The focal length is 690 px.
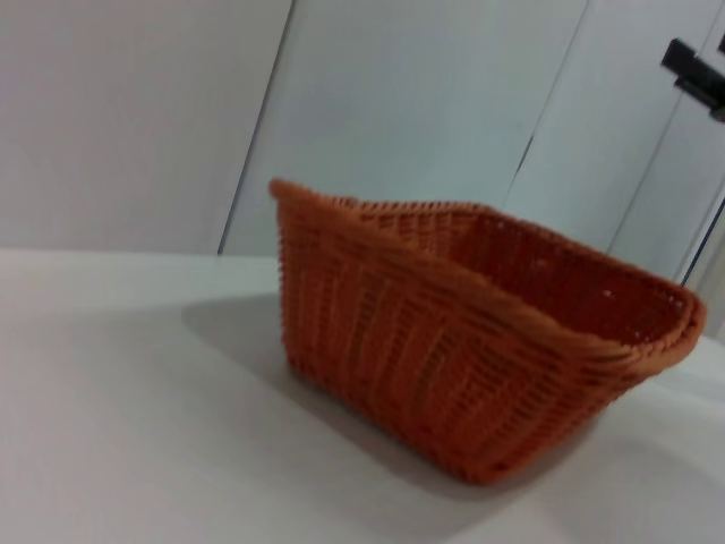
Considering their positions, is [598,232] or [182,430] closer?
[182,430]

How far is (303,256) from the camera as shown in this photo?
39.1 centimetres

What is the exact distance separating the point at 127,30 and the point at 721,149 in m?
1.213

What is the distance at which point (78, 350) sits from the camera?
36.8cm

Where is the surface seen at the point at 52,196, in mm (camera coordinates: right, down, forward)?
(-198, -51, 456)

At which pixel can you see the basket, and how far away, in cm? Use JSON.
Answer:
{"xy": [453, 341], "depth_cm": 34.1}

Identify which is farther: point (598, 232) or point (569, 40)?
point (598, 232)

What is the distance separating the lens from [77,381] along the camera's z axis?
1.120 ft

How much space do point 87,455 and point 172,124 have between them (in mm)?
271

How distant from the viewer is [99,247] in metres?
0.500

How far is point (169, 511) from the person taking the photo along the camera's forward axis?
0.915ft

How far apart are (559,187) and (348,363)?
0.628 metres

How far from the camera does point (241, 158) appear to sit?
0.548 meters

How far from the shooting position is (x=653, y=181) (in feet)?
3.791

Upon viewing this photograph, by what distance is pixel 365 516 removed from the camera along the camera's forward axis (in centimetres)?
32.2

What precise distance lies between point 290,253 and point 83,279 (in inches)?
5.91

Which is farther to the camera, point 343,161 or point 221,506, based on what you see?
point 343,161

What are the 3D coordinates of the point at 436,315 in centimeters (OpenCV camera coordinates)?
(4.0, 2.0, 34.1)
